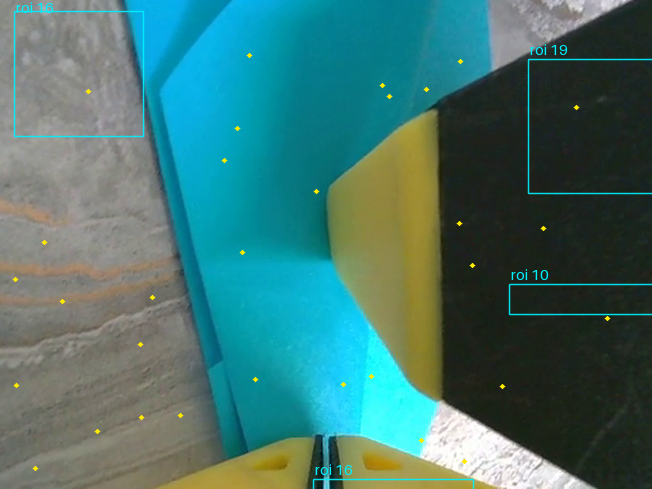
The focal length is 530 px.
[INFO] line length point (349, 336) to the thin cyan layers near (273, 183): 3.7 centimeters
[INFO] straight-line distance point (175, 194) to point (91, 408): 3.4 centimeters
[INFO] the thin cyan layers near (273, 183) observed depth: 9.3 centimeters
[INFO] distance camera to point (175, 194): 8.1 centimeters
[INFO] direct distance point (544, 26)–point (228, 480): 14.5 centimeters
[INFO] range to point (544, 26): 15.2 centimeters
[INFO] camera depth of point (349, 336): 10.9 centimeters
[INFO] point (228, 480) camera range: 7.1 centimeters
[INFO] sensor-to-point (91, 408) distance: 7.5 centimeters
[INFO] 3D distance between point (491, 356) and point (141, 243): 5.1 centimeters
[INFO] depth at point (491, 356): 6.0 centimeters
